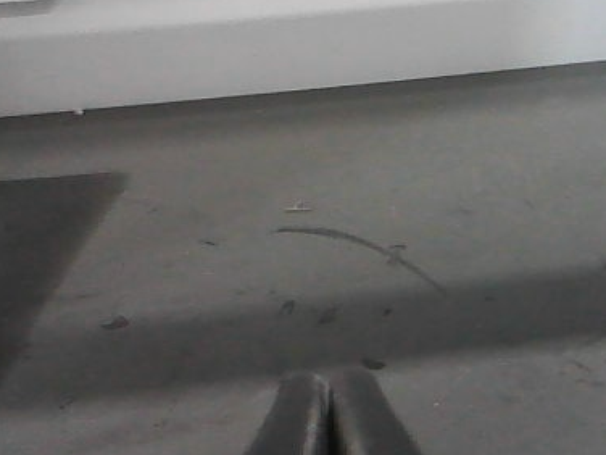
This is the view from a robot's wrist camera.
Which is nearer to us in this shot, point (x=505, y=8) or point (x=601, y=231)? Point (x=601, y=231)
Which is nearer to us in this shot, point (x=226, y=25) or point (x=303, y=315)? Point (x=303, y=315)
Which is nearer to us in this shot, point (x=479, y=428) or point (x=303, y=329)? Point (x=479, y=428)
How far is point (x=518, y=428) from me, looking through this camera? Around 36.4 centimetres
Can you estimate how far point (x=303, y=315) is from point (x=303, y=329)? Around 1.7 centimetres
